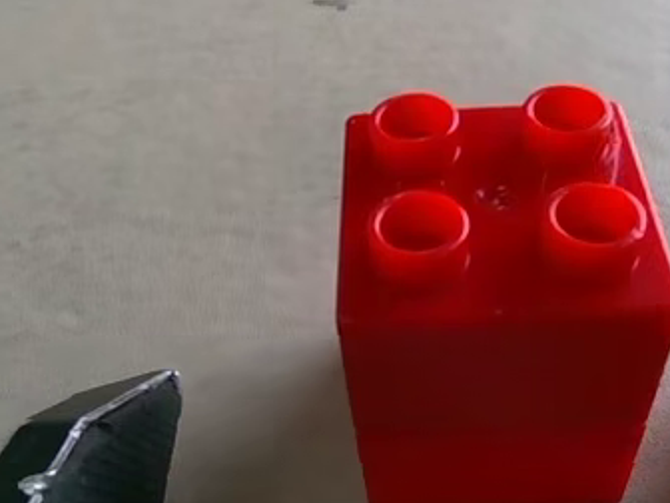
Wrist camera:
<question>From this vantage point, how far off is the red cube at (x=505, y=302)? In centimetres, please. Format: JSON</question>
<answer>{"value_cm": 7.4}</answer>
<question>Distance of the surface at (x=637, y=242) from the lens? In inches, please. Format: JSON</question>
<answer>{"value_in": 2.9}</answer>
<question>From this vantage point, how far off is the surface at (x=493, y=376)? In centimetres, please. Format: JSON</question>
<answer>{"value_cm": 7.9}</answer>
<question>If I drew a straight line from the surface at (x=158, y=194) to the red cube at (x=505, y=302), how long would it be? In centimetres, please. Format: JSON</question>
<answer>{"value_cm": 8.6}</answer>
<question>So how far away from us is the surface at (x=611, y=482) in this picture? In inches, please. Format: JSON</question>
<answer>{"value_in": 3.5}</answer>
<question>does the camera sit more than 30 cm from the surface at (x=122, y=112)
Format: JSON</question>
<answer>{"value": false}</answer>
